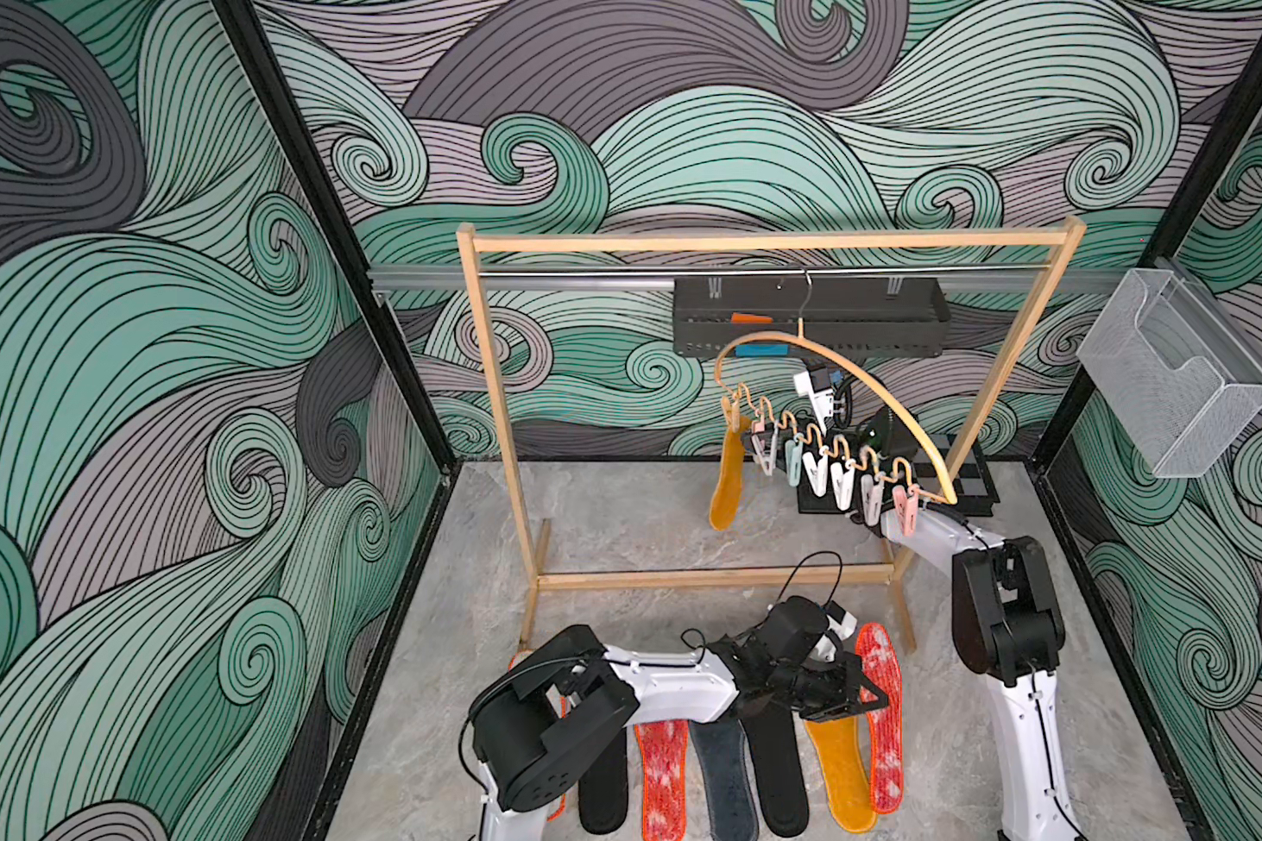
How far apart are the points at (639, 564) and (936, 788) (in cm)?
56.4
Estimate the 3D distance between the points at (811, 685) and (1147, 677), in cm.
61.1
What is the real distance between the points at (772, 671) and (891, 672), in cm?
22.5
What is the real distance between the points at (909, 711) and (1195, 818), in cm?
40.2
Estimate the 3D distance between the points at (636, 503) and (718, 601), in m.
0.268
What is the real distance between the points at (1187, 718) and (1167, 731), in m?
0.049
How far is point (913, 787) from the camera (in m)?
0.843
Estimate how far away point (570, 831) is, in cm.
80.8
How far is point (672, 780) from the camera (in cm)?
84.1
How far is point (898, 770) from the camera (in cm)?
81.5
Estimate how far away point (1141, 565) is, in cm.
99.9
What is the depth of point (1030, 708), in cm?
63.3
